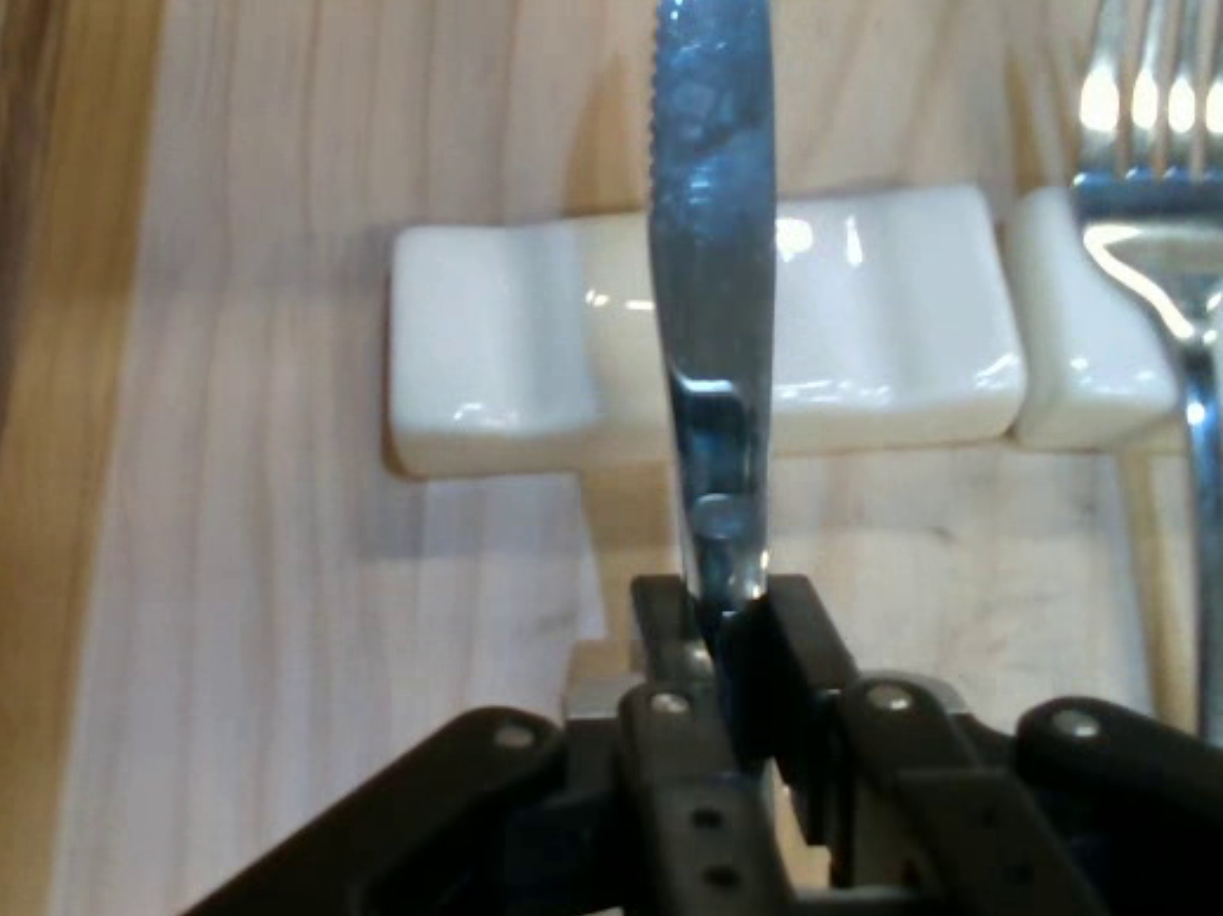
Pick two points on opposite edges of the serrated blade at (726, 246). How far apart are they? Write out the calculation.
True span ~ 1.4 cm
Endpoints: (650, 246), (775, 246)
Apparent span = 775 - 650 = 125 px
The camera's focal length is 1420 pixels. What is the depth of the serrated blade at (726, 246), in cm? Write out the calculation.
Depth = focal length * true span / apparent span = 1420 * 1.4 / 125 = 15.9 cm
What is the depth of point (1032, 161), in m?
0.265
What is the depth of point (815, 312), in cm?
24.0
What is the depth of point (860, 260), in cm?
24.3
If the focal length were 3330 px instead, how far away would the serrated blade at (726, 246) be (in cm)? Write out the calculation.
Depth = focal length * true span / apparent span = 3330 * 1.4 / 125 = 37.3 cm
